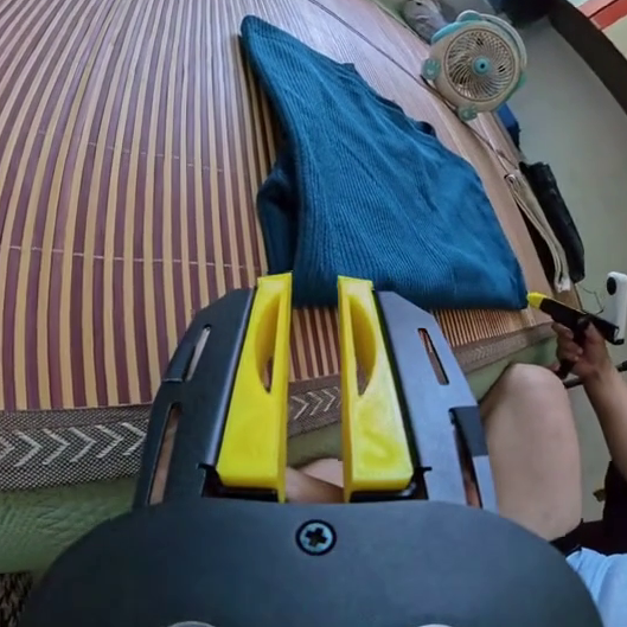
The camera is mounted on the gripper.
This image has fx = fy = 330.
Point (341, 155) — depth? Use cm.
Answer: 42 centimetres
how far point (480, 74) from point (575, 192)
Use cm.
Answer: 125 centimetres
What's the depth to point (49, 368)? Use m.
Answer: 0.17 metres
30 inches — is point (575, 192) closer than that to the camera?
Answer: nope
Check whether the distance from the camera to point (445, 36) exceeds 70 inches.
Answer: nope
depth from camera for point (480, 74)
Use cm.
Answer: 104 centimetres
